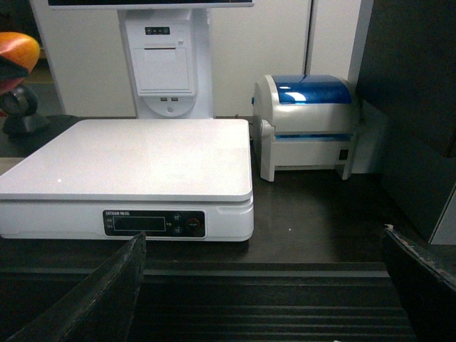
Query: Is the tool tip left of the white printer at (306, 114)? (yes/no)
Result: yes
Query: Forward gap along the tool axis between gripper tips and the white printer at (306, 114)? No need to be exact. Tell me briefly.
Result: Roughly 40 cm ahead of the tips.
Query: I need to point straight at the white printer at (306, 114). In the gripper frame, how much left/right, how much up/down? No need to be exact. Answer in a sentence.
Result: It's 11 cm to the right and 8 cm down.
